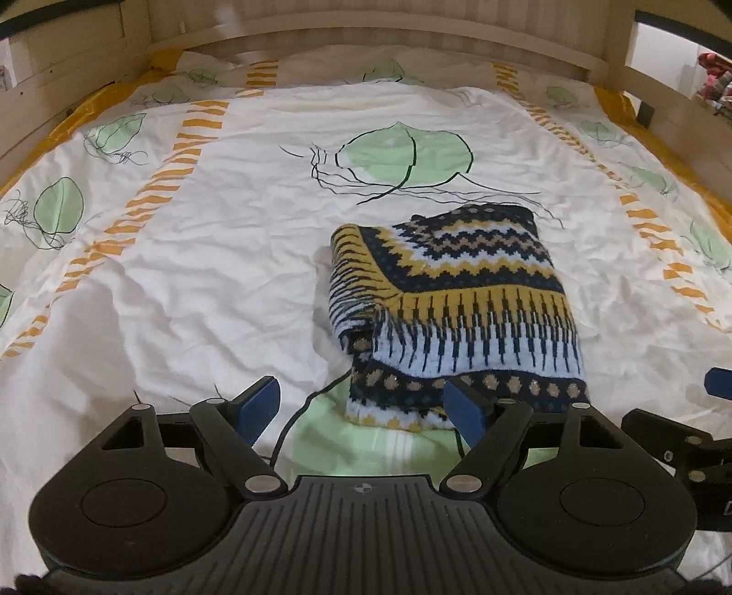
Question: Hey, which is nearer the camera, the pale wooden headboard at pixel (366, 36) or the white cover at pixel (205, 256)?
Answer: the white cover

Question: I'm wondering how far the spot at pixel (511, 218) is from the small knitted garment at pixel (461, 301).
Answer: about 14.5 cm

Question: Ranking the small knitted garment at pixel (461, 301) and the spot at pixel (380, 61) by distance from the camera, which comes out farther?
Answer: the spot at pixel (380, 61)

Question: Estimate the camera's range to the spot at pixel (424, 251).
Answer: about 30.6 cm

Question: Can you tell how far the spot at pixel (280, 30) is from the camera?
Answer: about 90.4 cm

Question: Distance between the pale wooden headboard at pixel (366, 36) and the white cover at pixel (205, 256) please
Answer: about 109.6 cm

